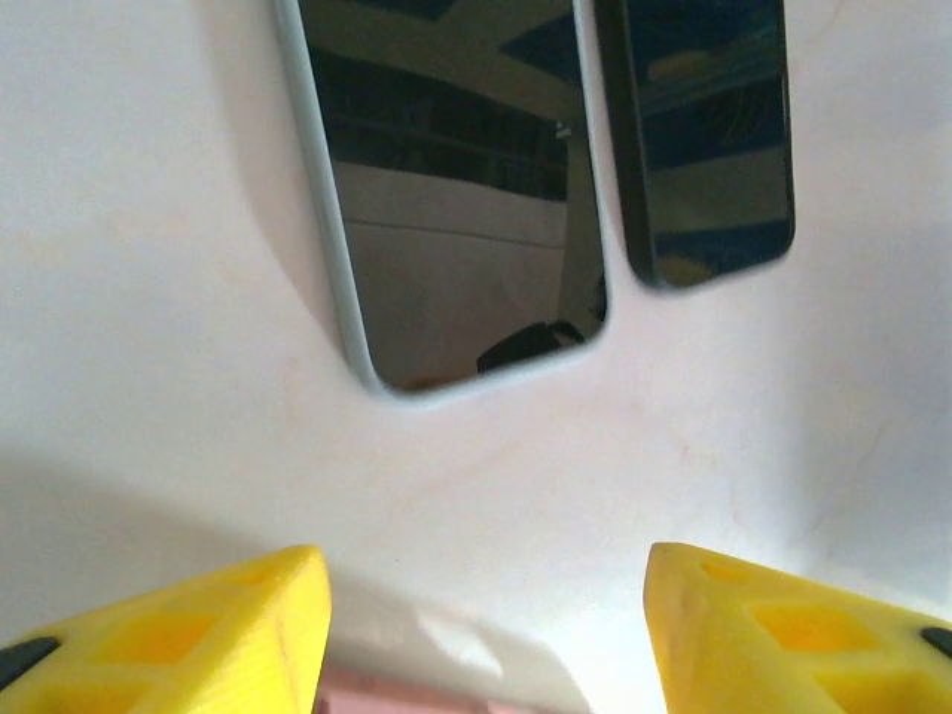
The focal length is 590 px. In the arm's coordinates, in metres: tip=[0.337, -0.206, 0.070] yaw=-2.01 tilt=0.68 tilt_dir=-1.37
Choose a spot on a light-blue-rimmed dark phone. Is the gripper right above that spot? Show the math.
Light-blue-rimmed dark phone: pixel (446, 194)
Where the gripper would land: (362, 493)
Gap right in the picture ≈ 0.017 m
Gap up in the picture ≈ 0.070 m
Picture right, in the arm's axes = (cos(yaw), sin(yaw)) = (cos(-2.01), sin(-2.01)) = (-0.425, -0.905)
Picture up, in the arm's axes = (-sin(yaw), cos(yaw)) = (0.905, -0.425)
Move = gap right × picture right + gap up × picture up = 0.017 × (-0.425, -0.905) + 0.070 × (0.905, -0.425) = (0.056, -0.045) m
New position = tip + move = (0.337, -0.206) + (0.056, -0.045) = (0.393, -0.251) m
Length of the move = √(0.056² + (-0.045)²) = 0.072 m
Lined up (within 0.02 m)? 0.072 ≥ 0.02, so no
